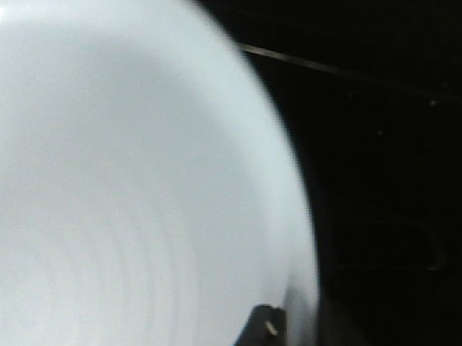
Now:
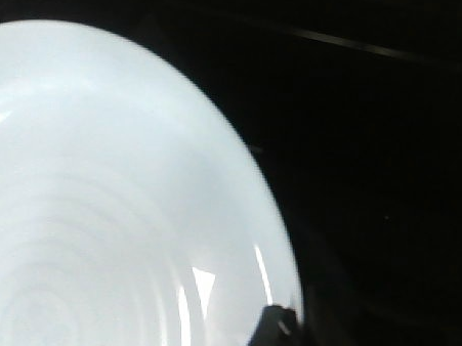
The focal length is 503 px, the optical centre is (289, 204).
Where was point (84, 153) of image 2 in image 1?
out of view
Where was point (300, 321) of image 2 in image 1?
on the gripper
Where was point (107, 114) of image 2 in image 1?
out of view
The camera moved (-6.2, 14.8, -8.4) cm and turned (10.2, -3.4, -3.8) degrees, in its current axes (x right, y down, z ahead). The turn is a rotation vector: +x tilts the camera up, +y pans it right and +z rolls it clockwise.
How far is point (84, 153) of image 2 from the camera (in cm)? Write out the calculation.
In image 1: out of view, so can't triangulate
Depth by eye ≈ 14.9 cm
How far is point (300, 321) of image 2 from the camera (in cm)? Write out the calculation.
In image 1: it moves with the camera, so can't triangulate
Depth by eye ≈ 10.3 cm
